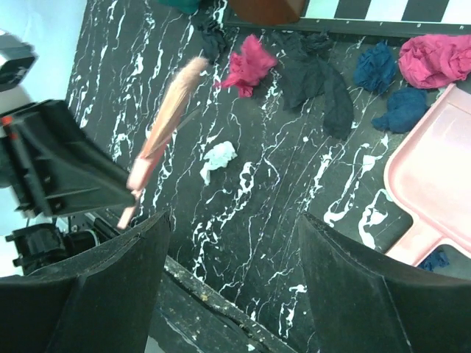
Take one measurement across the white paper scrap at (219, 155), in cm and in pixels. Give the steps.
Actual span ≈ 6.6 cm
Endpoints: (201, 175), (232, 143)
Span in pixels = √((232 − 201)² + (175 − 143)²) = 45 px
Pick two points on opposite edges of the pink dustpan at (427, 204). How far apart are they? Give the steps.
Actual span ≈ 13.8 cm
Endpoints: (427, 112), (427, 256)
Span in pixels = 256 − 112 = 144 px
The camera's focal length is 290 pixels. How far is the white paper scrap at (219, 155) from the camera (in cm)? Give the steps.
Distance from the camera = focal length × actual span ÷ span in pixels = 290 × 6.6 ÷ 45 = 42.5 cm
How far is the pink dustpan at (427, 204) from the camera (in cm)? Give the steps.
Distance from the camera = focal length × actual span ÷ span in pixels = 290 × 13.8 ÷ 144 = 27.8 cm
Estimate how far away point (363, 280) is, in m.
0.07
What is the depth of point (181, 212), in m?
0.48
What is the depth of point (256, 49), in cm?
34.3
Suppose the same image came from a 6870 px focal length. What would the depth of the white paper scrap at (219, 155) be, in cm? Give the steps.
Distance from the camera = focal length × actual span ÷ span in pixels = 6870 × 6.6 ÷ 45 = 1007.6 cm
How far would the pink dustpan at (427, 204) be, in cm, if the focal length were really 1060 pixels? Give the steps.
Distance from the camera = focal length × actual span ÷ span in pixels = 1060 × 13.8 ÷ 144 = 101.6 cm
